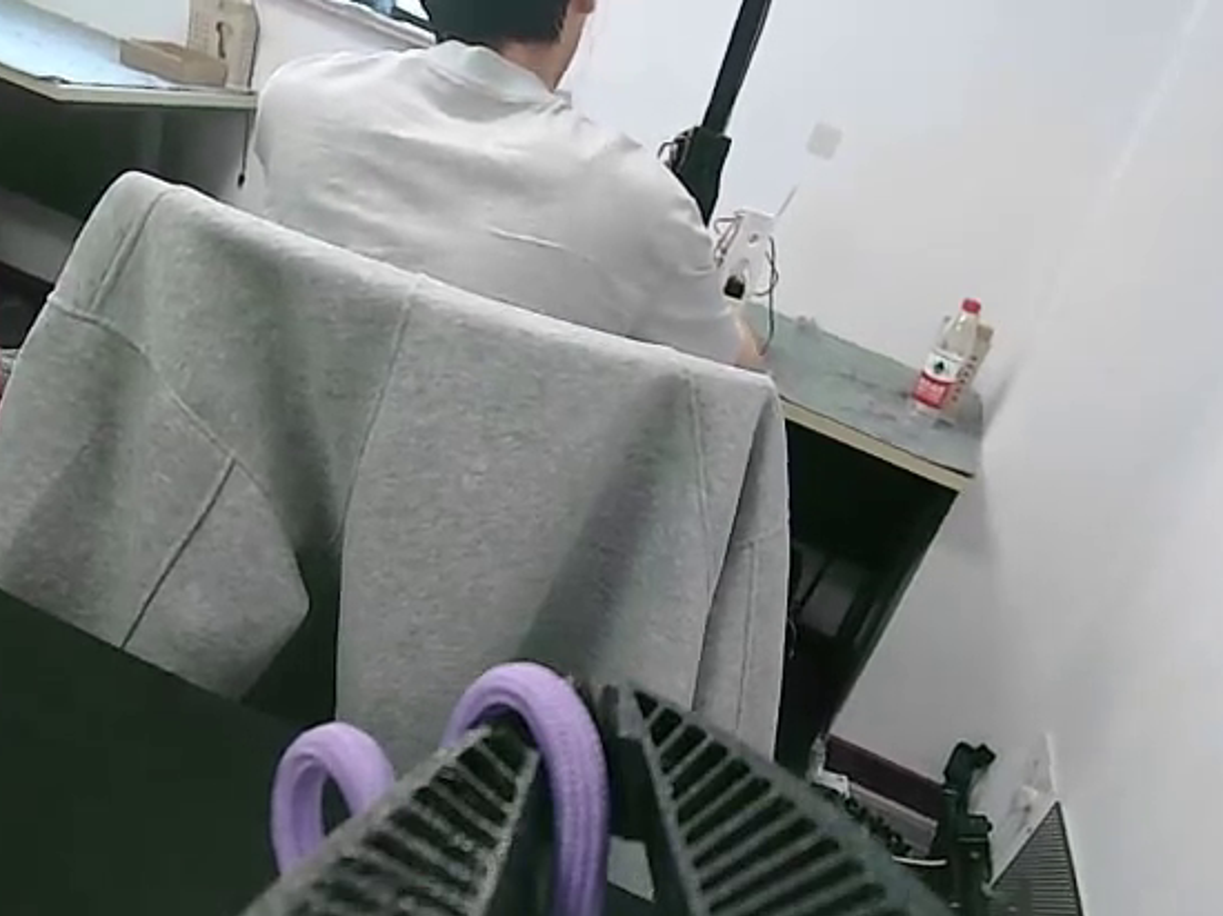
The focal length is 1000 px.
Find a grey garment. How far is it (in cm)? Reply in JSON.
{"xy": [261, 421], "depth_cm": 67.0}
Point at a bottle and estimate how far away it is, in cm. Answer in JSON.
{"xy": [957, 343], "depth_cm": 182.2}
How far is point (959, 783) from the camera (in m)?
1.894
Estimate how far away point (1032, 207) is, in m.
1.799
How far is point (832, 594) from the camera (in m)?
2.037
